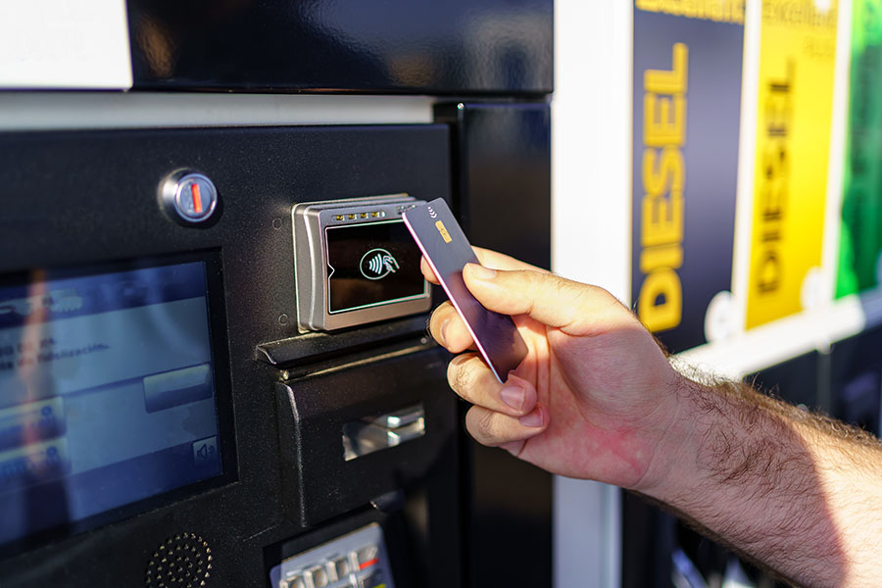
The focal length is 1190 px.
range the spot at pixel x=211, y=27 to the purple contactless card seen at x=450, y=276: 14.4 centimetres.
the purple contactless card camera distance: 51.6 centimetres.
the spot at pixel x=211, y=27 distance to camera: 47.4 centimetres.
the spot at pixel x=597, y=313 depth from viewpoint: 55.2 centimetres.
